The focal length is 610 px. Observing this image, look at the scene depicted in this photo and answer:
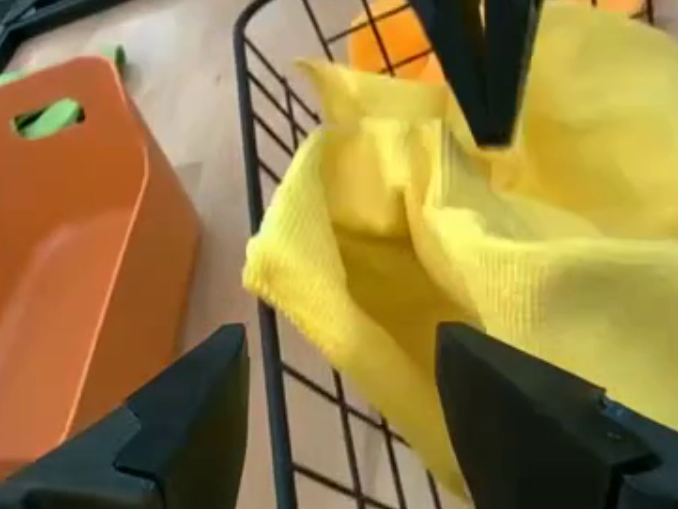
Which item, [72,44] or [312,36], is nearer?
[312,36]

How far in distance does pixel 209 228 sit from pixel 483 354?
0.332m

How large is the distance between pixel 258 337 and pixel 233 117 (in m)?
0.203

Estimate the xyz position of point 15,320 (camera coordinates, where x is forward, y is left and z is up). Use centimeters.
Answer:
(41.5, 23.2, -4.7)

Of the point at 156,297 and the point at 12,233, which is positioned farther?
the point at 12,233

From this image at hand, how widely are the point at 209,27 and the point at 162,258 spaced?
0.317m

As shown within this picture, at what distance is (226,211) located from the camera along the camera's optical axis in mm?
407

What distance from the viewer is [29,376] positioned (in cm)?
37.9

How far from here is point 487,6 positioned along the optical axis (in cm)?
16.2

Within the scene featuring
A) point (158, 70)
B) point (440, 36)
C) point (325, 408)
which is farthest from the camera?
point (158, 70)

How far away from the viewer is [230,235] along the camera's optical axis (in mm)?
392

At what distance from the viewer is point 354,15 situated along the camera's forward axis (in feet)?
1.601

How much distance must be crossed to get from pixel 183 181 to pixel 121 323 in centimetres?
17.5

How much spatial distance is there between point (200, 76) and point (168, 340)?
0.908 feet

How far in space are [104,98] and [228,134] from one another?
10.9 cm

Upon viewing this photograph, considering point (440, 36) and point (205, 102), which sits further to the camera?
point (205, 102)

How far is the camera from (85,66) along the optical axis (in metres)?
0.357

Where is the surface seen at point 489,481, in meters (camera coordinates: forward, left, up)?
(0.087, -0.021, -0.032)

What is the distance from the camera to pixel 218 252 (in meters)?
0.386

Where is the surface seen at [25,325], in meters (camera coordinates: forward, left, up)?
(0.411, 0.222, -0.051)

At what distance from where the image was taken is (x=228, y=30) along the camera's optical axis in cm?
54.9

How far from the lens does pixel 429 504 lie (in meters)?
0.256

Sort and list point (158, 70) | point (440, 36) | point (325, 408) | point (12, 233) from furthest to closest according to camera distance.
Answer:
point (158, 70) > point (12, 233) > point (325, 408) > point (440, 36)
